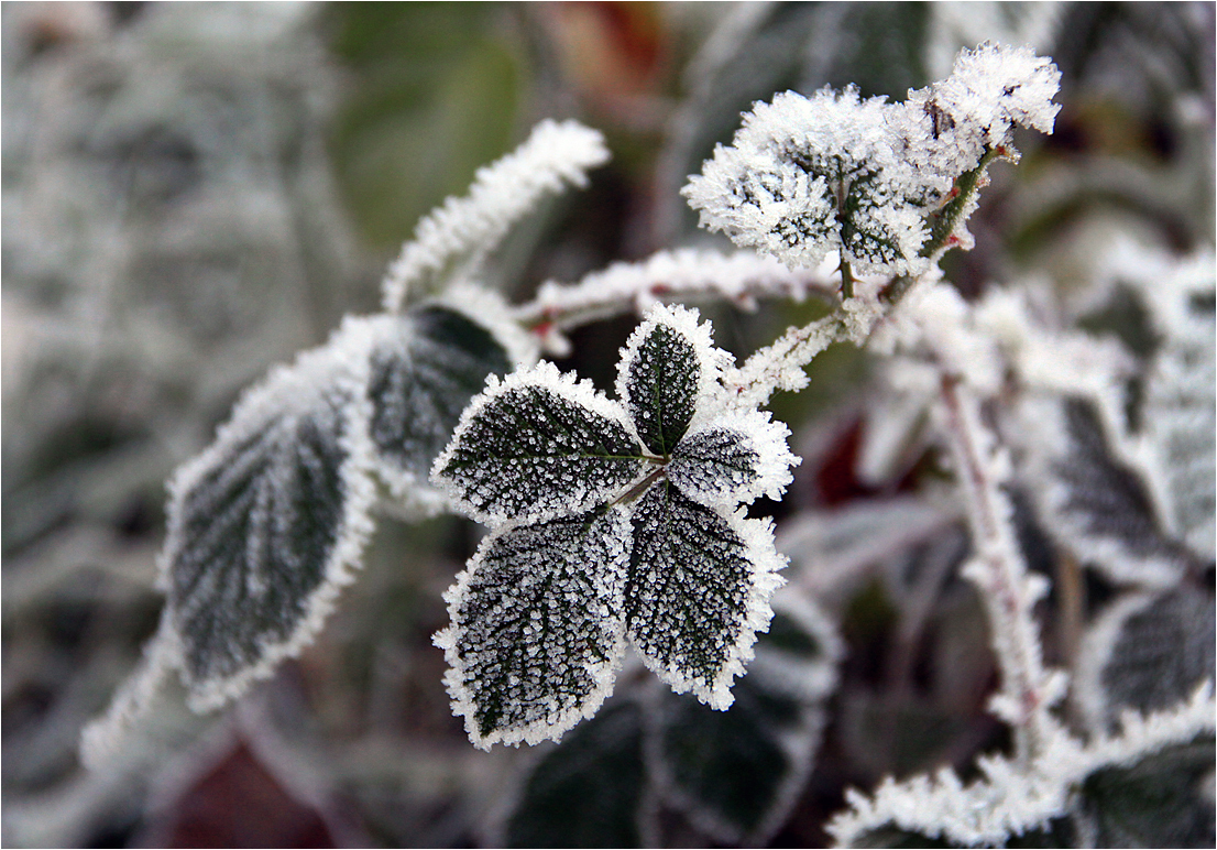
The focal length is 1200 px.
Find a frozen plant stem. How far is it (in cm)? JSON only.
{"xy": [999, 576], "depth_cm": 22.3}
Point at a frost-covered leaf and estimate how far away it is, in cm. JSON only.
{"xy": [873, 164], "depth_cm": 16.7}
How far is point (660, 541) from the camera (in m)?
0.168
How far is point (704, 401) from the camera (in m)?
0.164
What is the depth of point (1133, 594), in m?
0.275
